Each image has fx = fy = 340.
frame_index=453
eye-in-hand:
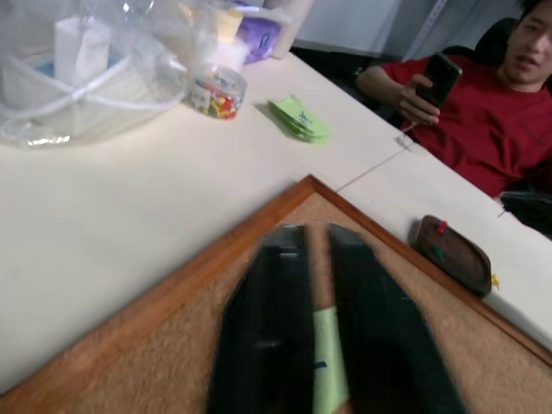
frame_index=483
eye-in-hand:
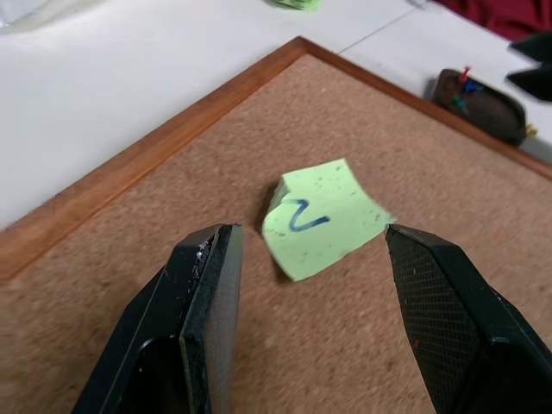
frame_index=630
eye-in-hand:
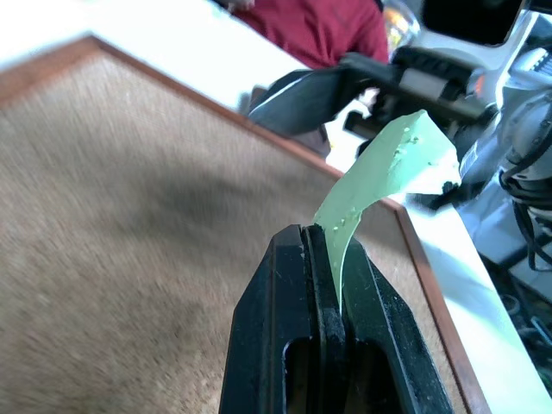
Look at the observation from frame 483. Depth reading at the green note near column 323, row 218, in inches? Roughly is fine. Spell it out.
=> seven inches
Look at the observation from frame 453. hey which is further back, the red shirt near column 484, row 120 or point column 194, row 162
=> the red shirt near column 484, row 120
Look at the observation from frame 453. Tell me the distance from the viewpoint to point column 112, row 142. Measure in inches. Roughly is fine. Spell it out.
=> eleven inches
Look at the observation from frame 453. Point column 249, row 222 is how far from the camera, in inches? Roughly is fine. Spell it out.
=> ten inches
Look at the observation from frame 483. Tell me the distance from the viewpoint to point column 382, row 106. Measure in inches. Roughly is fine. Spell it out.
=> ten inches
